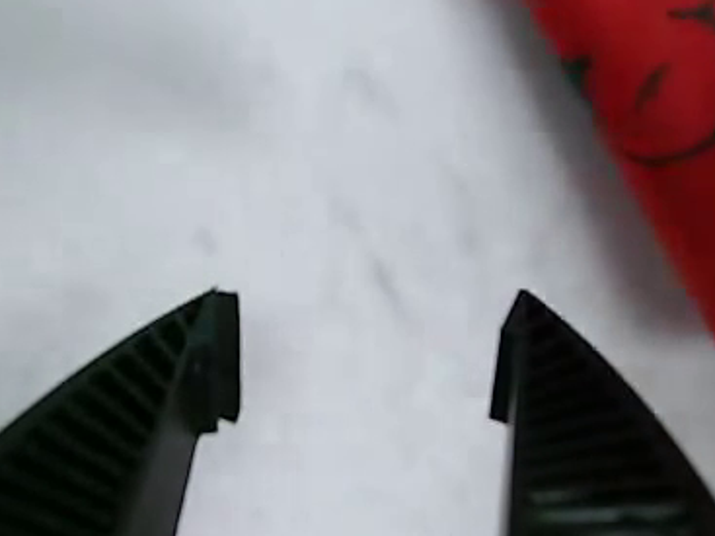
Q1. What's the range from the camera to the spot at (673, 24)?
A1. Somewhere near 15.6 cm.

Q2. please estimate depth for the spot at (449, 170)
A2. I'd say 17.9 cm.

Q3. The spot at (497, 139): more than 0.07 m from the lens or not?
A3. Yep.

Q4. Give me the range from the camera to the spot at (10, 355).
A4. It's about 18.8 cm away.

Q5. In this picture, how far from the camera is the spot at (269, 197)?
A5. Around 17.8 cm.

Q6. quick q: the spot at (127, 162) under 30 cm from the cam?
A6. Yep.

